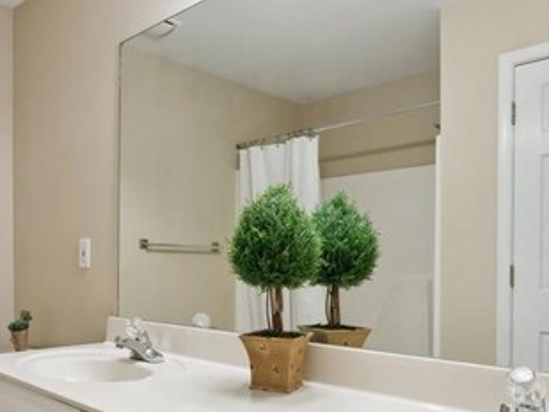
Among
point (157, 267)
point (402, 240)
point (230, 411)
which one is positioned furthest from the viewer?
point (157, 267)

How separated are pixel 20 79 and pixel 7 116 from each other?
0.19m

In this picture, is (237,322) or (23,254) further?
(23,254)

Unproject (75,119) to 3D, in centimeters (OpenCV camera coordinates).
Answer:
(-81, -35, 213)

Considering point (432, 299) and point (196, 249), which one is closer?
point (432, 299)

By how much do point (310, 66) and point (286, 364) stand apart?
0.77m

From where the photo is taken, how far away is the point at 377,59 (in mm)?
1329

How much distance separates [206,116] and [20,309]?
1420 millimetres

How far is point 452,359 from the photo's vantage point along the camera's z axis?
1115mm

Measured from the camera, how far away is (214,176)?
163 cm

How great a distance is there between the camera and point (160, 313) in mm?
1730

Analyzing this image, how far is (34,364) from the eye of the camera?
4.76 feet

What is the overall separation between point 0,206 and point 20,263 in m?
0.29

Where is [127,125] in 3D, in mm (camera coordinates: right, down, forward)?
(-537, -287, 1915)

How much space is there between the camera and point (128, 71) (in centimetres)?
193

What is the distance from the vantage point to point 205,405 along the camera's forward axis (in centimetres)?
105

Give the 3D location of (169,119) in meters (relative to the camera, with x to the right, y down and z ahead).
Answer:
(-0.36, -0.28, 1.80)

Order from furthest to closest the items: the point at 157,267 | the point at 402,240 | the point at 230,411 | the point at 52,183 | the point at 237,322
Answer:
the point at 52,183 → the point at 157,267 → the point at 237,322 → the point at 402,240 → the point at 230,411

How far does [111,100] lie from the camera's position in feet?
6.51

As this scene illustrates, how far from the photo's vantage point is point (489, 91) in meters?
1.16

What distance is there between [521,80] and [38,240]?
1953 millimetres

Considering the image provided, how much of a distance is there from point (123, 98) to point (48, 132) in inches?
21.8

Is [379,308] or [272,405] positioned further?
[379,308]
